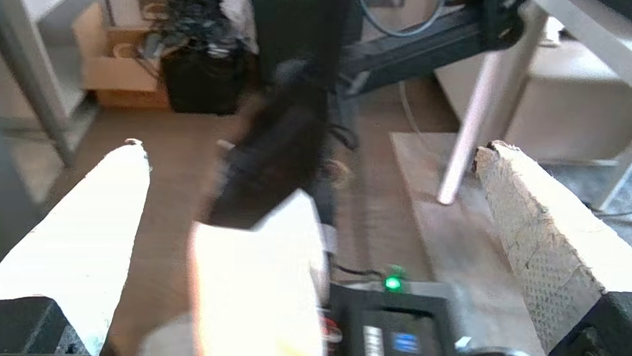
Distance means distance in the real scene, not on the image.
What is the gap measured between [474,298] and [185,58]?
1.228 m

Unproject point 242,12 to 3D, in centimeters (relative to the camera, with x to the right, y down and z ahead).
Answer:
(-27.1, -61.1, 156.0)

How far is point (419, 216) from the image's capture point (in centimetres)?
130.4

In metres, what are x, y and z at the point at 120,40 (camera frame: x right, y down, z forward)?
(-0.845, -0.593, 1.779)

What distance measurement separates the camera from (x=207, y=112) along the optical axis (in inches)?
67.29

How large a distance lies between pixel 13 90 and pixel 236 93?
78.3 centimetres

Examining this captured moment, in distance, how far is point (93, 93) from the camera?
1.683 metres

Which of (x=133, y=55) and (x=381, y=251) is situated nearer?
(x=381, y=251)

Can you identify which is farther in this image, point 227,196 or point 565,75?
point 565,75

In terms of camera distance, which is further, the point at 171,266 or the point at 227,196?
the point at 171,266

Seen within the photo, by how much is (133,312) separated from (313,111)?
3.245 ft

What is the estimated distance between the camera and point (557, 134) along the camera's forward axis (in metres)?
1.231

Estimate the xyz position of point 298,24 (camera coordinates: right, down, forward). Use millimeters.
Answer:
(-68, -571, 1598)

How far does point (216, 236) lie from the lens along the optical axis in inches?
12.65

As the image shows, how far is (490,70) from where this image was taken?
1064mm

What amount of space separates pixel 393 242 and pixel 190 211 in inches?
24.71

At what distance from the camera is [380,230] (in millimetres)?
1261

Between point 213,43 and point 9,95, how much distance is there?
28.53 inches

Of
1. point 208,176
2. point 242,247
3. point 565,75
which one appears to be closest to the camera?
point 242,247

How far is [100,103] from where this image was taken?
173.5 centimetres

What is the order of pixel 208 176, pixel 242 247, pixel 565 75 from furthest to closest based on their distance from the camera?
1. pixel 208 176
2. pixel 565 75
3. pixel 242 247

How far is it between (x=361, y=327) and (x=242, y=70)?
4.448 ft

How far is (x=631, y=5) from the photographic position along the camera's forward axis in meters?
0.598
